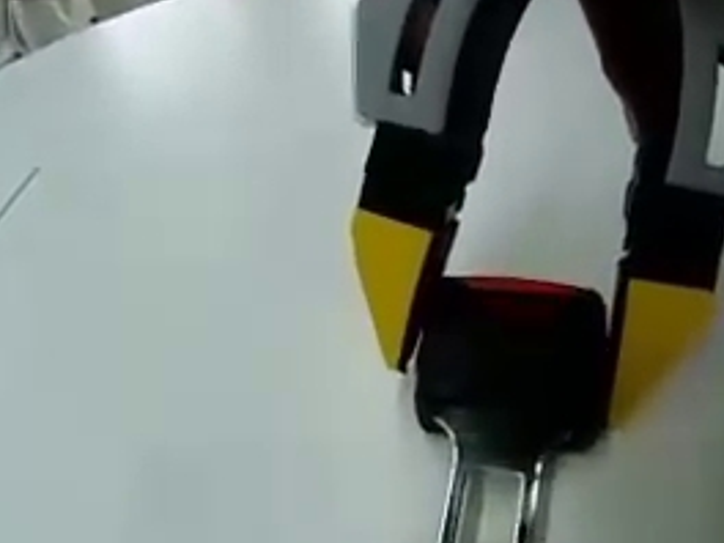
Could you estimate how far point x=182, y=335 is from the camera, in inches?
8.4

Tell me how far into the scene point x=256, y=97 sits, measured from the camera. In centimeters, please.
36.1

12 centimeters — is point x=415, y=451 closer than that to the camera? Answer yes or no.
no

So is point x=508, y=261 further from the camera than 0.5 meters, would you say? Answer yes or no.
no

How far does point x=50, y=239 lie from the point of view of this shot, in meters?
0.297

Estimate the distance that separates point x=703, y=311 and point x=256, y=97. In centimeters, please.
30.4

